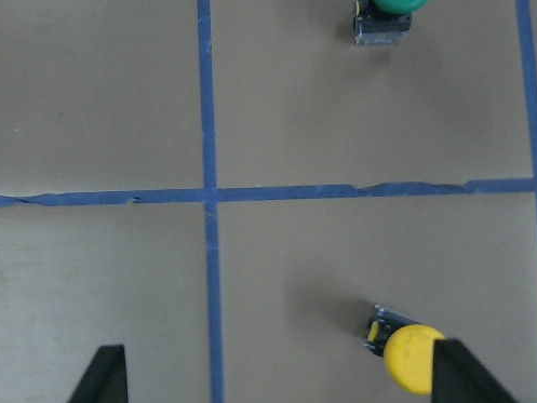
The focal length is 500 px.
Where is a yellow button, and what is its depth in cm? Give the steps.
Position in the image: (407, 353)
Edges: (403, 388), (419, 324)
Span in pixels = √((419 - 403)² + (388 - 324)²) = 66 px
Actual span ≈ 3.6 cm
Distance from the camera = focal length × actual span / span in pixels = 500 × 3.6 / 66 = 27.3 cm
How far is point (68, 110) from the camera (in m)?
0.38
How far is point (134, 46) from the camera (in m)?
0.38
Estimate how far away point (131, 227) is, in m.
0.38
